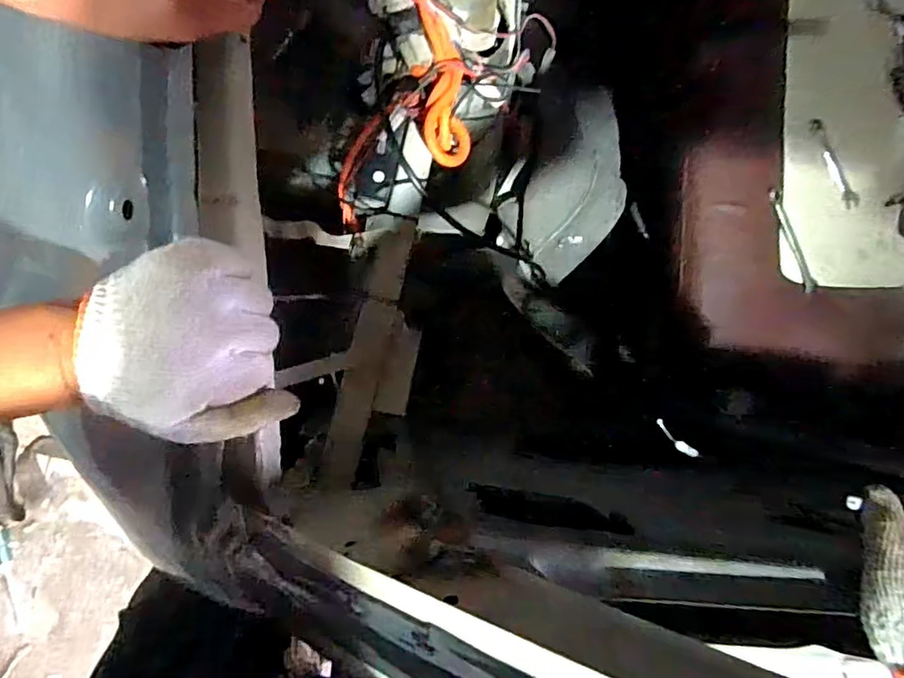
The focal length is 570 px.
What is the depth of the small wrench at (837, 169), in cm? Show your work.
Opposite edges: (812, 119), (855, 207)
Actual span parallel to the image plane ≈ 14.1 cm
Span in pixels = √((855 - 812)² + (207 - 119)²) = 98 px
Distance = focal length · actual span / span in pixels = 570 · 14.1 / 98 = 82.0 cm
